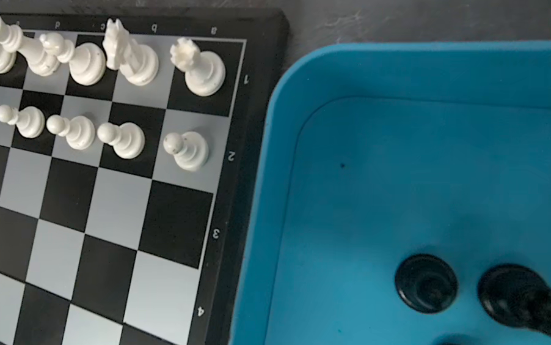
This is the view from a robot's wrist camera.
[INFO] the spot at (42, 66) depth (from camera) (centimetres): 20
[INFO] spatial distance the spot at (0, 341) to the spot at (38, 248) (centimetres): 5
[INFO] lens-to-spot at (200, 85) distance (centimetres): 18
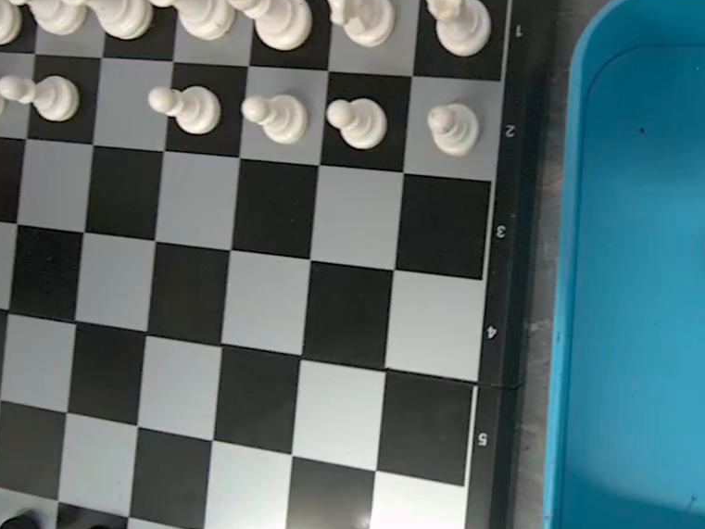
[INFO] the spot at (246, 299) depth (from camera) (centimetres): 24
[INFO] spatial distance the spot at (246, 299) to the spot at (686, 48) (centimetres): 17
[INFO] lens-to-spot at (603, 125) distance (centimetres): 20
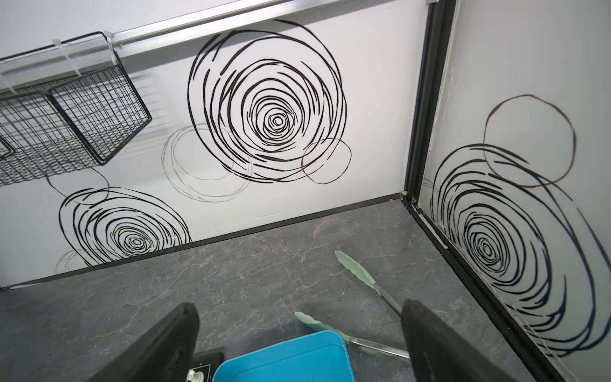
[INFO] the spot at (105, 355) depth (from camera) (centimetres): 39
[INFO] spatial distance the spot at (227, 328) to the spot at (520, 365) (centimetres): 43
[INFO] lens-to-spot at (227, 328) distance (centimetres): 38
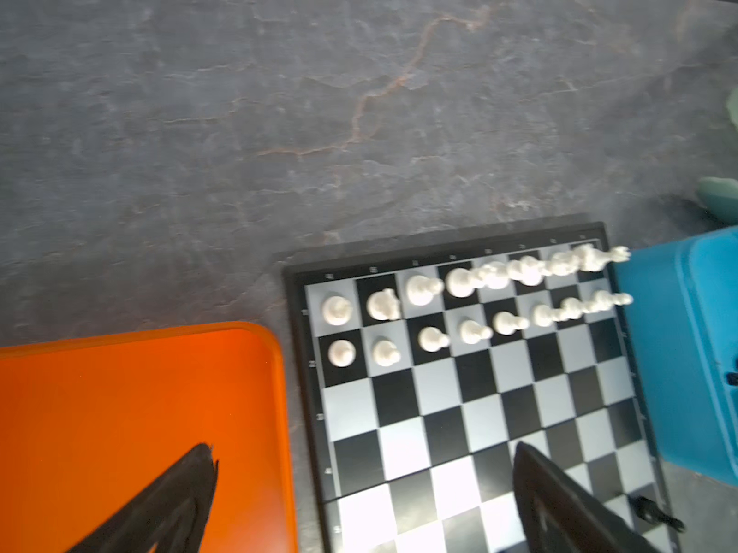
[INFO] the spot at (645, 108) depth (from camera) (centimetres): 33
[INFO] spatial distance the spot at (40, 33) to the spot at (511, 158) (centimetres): 36
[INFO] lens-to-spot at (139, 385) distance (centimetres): 19
